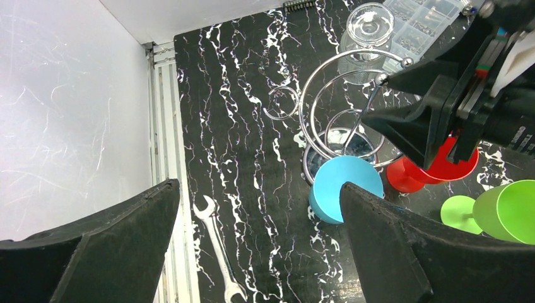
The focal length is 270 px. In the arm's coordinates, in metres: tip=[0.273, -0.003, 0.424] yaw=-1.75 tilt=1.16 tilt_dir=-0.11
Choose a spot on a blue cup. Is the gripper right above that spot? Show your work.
Blue cup: at (346, 168)
Going straight down, the gripper lands at: (289, 220)
Error right in the picture ≈ 0.075 m
Error up in the picture ≈ 0.045 m
Picture right, in the arm's axes = (cos(yaw), sin(yaw)) = (cos(-1.75), sin(-1.75)) = (-0.178, -0.984)
Picture up, in the arm's axes = (-sin(yaw), cos(yaw)) = (0.984, -0.178)
Move = error right · picture right + error up · picture up = 0.075 · (-0.178, -0.984) + 0.045 · (0.984, -0.178) = (0.031, -0.082) m
New position = tip + move = (0.273, -0.003) + (0.031, -0.082) = (0.304, -0.085) m
Distance to move = √(0.031² + (-0.082)²) = 0.088 m
Lined up (within 0.02 m)? 0.088 ≥ 0.02, so no
